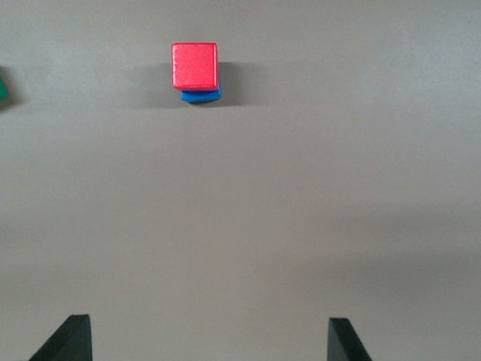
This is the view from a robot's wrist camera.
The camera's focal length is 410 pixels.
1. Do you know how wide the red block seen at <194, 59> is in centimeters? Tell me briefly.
It measures about 4.9 cm.
